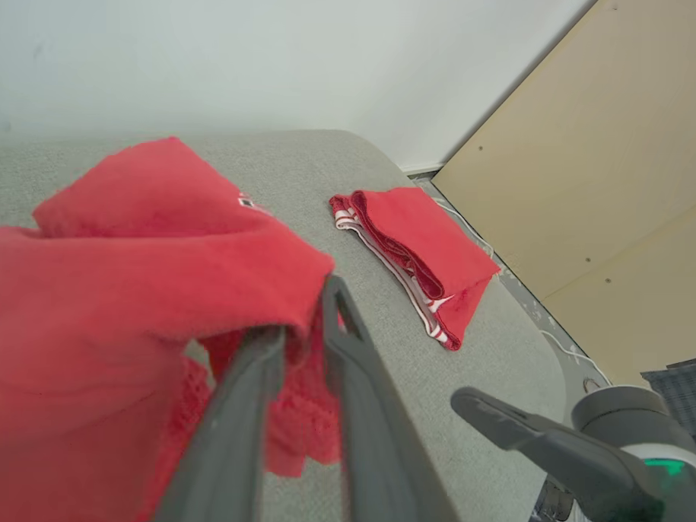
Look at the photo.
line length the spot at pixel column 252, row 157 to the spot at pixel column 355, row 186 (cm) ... 13.8
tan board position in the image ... column 651, row 138
